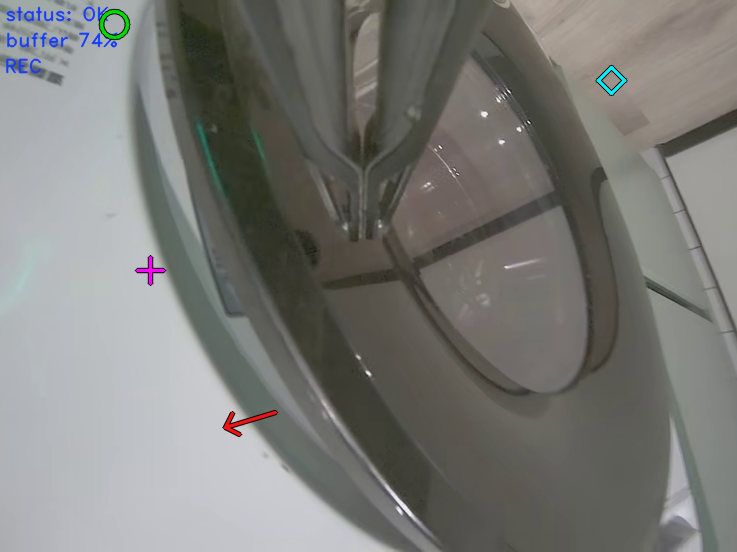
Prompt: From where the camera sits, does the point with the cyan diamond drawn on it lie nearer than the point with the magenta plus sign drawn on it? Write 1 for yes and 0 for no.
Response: 0

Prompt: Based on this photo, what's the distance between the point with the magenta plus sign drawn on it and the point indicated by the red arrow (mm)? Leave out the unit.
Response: 50

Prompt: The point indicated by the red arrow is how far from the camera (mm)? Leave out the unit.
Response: 106

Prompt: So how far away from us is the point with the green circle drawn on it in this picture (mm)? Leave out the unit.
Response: 126

